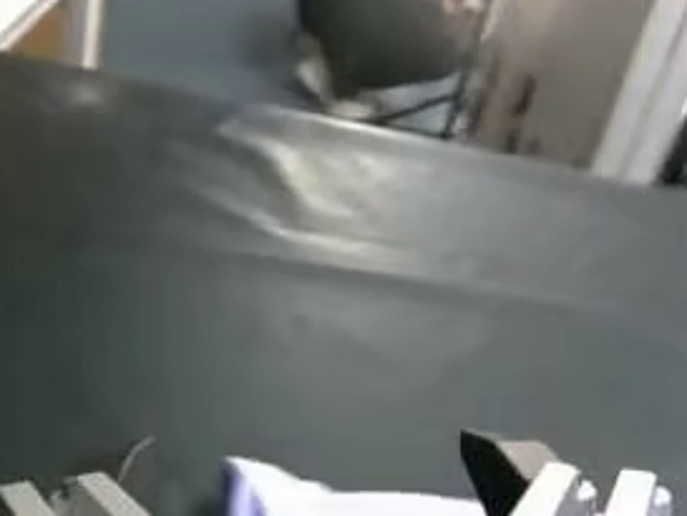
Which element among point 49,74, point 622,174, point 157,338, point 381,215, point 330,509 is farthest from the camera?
point 622,174

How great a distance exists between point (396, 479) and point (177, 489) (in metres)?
0.081

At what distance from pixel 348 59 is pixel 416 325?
2.398 meters

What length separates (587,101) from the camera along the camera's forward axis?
143.4 cm

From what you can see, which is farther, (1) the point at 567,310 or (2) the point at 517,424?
(1) the point at 567,310

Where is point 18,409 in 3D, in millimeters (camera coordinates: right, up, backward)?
(-118, -55, -291)

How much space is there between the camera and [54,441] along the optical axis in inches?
11.14

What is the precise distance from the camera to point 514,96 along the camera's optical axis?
5.847 ft

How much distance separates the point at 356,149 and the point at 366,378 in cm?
22.3

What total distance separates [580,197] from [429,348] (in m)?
0.229

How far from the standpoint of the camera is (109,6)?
3235mm

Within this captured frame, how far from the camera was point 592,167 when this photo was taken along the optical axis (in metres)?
1.383

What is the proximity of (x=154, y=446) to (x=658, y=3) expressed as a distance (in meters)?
1.179

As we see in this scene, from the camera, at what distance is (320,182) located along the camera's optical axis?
0.492m

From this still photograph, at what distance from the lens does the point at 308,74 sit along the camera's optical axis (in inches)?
111.54

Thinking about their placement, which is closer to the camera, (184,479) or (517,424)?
(184,479)

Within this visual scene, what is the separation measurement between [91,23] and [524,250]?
31.77 inches

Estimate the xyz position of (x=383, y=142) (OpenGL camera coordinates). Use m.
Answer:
(0.026, 0.078, -0.562)

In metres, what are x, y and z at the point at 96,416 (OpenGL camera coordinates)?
(-0.091, -0.058, -0.298)

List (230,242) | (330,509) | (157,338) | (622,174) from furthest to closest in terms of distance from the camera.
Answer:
(622,174) > (230,242) > (157,338) > (330,509)

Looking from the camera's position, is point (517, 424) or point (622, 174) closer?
point (517, 424)

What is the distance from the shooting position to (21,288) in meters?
0.347

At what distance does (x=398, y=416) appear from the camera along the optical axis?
0.338m
